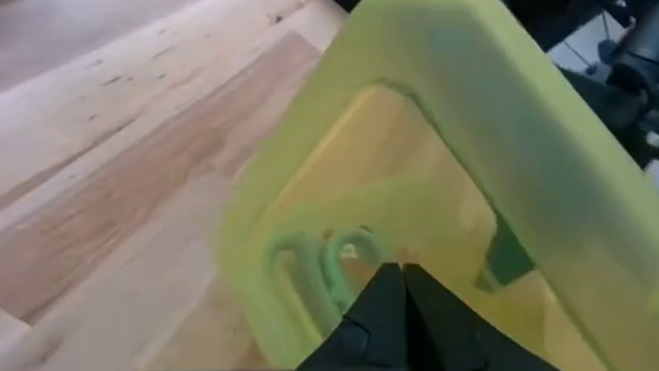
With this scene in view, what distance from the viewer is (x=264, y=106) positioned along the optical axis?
1.027ft

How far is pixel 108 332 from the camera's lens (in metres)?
0.19

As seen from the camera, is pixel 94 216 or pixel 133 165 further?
pixel 133 165

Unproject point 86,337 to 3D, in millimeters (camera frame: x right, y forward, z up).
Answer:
(-99, 184, -62)

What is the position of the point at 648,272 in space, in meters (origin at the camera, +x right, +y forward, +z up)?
(0.077, 0.098, -0.021)

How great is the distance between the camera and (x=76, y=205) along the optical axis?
0.21m

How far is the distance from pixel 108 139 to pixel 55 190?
0.04 meters

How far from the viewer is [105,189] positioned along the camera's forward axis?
225 mm

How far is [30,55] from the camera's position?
24.9 centimetres

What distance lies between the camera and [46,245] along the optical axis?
19.8cm

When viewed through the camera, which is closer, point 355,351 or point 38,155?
point 355,351

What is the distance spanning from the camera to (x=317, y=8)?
0.42 metres

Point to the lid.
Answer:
[339, 196]

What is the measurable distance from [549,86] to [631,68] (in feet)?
0.55

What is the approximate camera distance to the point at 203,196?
0.25m

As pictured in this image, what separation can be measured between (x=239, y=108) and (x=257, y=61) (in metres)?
0.06

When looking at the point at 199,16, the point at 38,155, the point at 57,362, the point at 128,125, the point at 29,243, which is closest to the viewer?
the point at 57,362

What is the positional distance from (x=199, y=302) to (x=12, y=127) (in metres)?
0.12
